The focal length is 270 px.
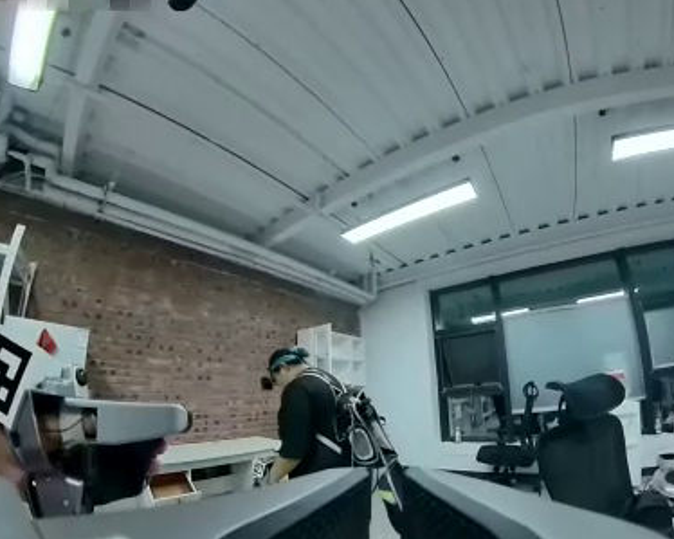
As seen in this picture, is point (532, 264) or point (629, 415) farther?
point (532, 264)

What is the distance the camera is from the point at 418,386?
314.8 cm

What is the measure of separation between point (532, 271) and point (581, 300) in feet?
2.352

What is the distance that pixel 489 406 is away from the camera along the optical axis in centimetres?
269.4

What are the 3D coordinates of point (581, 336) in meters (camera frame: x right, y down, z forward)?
(2.746, 0.625, 2.259)

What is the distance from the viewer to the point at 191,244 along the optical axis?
8.038 ft

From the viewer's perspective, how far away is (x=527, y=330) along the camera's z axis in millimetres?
2723

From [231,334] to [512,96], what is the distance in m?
3.002

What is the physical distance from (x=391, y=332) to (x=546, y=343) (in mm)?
2051

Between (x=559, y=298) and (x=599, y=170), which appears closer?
(x=599, y=170)

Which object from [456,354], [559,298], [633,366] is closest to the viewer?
[633,366]

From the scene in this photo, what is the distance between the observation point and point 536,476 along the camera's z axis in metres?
1.740

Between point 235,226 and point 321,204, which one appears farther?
point 235,226

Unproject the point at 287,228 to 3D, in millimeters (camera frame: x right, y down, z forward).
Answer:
(-477, -403, 2690)

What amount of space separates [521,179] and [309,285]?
2584mm

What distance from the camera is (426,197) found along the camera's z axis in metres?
1.944

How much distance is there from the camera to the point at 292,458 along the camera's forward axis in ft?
3.117

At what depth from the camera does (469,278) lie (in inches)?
134.74

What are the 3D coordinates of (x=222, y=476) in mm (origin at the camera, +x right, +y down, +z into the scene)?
(-1076, 1711, 1873)

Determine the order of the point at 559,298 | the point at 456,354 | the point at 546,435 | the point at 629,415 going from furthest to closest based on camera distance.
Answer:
the point at 456,354
the point at 559,298
the point at 629,415
the point at 546,435

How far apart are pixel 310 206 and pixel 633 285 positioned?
140.99 inches

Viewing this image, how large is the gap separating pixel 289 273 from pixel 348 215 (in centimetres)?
93.5

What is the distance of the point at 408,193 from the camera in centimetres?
243.8
